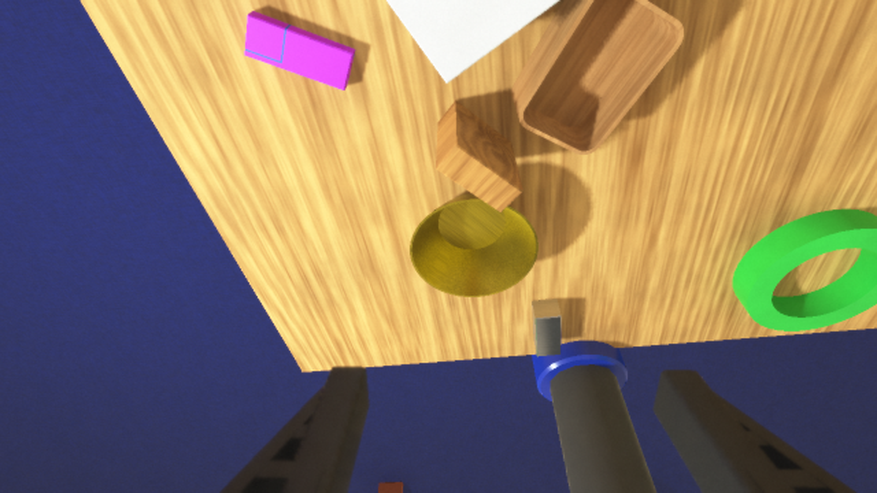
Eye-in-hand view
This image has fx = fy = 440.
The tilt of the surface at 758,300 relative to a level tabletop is 0 degrees.
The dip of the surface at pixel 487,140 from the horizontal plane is 90 degrees.
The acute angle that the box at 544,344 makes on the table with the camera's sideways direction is 80 degrees.
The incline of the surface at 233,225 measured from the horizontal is 0 degrees.
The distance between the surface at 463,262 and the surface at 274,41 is 0.199 m.
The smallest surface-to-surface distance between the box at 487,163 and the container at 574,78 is 0.022 m.
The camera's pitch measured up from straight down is 40 degrees.
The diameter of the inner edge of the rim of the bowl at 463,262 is 0.088 m.
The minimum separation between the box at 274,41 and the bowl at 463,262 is 0.092 m.
